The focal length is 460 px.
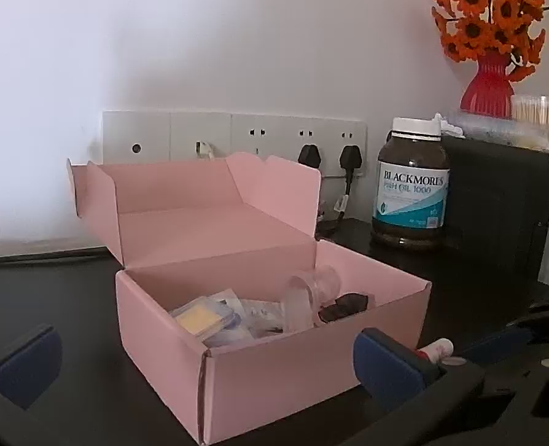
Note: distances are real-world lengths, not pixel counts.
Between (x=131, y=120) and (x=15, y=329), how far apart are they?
296 mm

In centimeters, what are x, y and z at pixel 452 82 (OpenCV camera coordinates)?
(37.4, -28.3, 86.4)

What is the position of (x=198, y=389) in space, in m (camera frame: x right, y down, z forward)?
(-0.034, 0.077, 0.200)

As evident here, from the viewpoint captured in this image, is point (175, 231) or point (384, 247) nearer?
point (175, 231)

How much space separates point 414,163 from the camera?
21.68 inches

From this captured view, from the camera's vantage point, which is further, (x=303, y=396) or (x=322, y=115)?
(x=322, y=115)

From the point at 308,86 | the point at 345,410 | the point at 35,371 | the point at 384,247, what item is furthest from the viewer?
the point at 308,86

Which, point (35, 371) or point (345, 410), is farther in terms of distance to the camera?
point (345, 410)

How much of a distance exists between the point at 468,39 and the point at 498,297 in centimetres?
47.3

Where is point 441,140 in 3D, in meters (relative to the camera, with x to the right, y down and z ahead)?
(0.223, -0.107, 0.572)

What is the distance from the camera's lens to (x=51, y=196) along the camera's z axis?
47.9 cm

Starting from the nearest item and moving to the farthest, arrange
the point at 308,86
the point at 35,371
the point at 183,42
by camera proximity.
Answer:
the point at 35,371 < the point at 183,42 < the point at 308,86

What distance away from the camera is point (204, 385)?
7.91 inches

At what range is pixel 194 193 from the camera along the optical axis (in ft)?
1.448

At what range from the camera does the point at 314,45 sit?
64.9 centimetres

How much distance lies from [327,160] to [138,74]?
0.315 meters

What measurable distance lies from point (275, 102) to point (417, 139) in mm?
204

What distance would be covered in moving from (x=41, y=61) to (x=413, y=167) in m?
0.456

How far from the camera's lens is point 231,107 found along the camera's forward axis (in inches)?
23.26

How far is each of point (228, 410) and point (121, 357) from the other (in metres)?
0.110

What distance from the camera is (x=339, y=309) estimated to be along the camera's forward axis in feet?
1.016

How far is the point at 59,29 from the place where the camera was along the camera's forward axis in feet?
1.447

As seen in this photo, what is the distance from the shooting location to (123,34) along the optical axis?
0.487 meters
